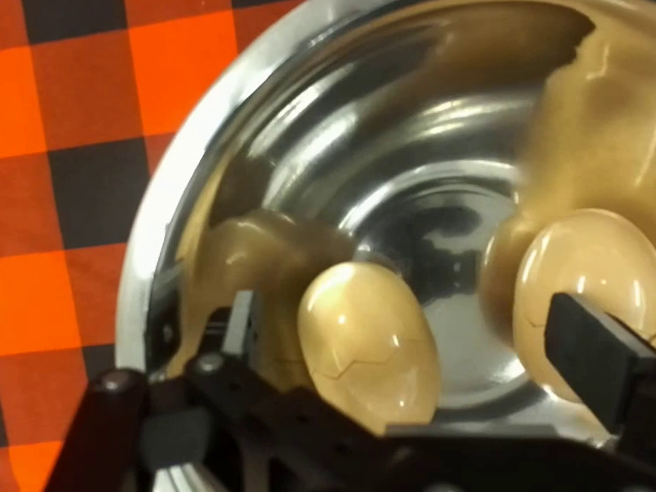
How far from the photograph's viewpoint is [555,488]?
8.6cm

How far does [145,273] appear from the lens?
5.54 inches

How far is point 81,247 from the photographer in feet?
0.698

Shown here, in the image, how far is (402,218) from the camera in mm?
195

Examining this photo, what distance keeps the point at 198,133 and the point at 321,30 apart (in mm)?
40

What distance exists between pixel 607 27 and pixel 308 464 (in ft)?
0.421

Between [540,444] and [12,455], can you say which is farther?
[12,455]

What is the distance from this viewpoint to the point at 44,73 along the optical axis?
20.2 cm

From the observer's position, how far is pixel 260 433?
3.62 inches

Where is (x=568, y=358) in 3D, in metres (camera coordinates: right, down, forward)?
(0.069, 0.032, 0.153)

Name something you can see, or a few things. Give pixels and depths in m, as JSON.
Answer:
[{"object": "silver bowl", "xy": [180, 161], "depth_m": 0.138}, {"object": "egg", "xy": [370, 340], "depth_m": 0.162}]

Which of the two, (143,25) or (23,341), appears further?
(23,341)

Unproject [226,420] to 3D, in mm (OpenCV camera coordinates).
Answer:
(-20, 34, 100)

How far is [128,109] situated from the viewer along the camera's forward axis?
203 millimetres

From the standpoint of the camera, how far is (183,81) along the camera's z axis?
200 millimetres

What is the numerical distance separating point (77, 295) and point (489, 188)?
0.170 meters

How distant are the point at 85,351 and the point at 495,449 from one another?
18.3 cm

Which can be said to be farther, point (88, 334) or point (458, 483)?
point (88, 334)
